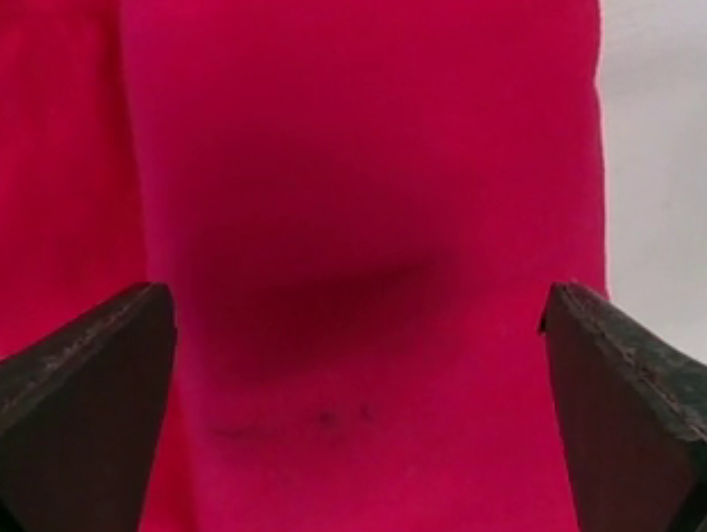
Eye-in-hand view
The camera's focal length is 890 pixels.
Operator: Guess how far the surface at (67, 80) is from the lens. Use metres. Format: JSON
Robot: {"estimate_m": 0.191}
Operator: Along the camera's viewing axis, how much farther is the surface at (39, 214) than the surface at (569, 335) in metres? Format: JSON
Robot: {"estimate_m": 0.069}
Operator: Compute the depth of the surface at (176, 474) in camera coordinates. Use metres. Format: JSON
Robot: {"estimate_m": 0.221}
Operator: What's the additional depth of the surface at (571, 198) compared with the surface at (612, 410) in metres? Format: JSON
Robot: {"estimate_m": 0.084}
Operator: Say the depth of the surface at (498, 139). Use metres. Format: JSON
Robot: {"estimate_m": 0.178}
